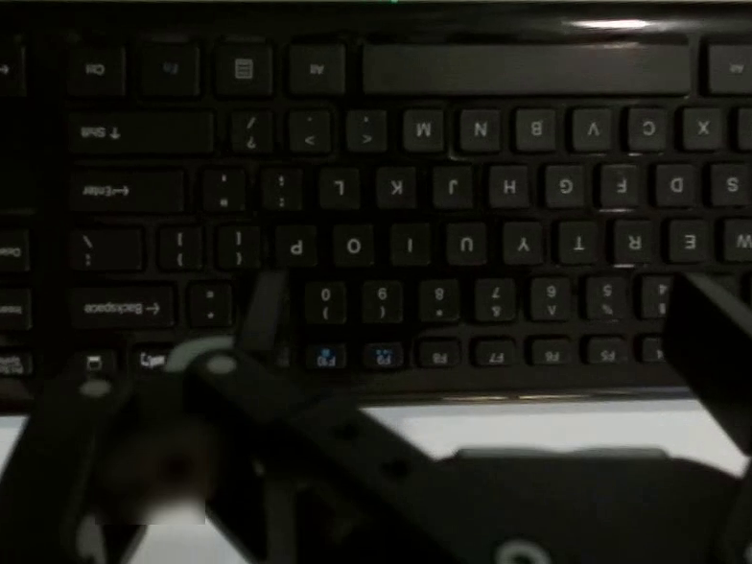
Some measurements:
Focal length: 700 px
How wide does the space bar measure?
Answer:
0.016 m
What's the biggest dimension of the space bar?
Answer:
0.109 m
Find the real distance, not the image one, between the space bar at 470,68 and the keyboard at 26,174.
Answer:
0.149 m
